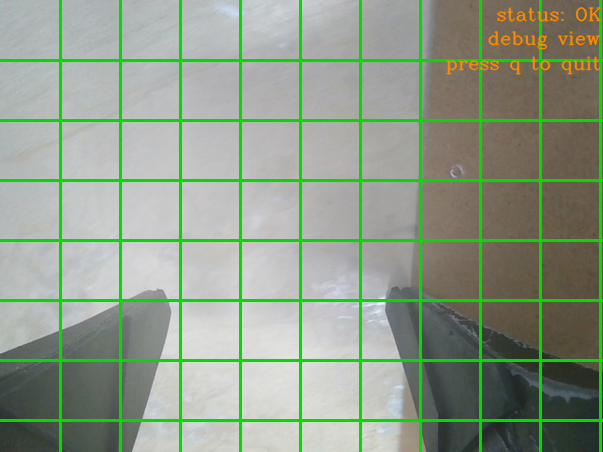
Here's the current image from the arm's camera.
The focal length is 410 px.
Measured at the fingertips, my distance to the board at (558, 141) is 0.101 metres.
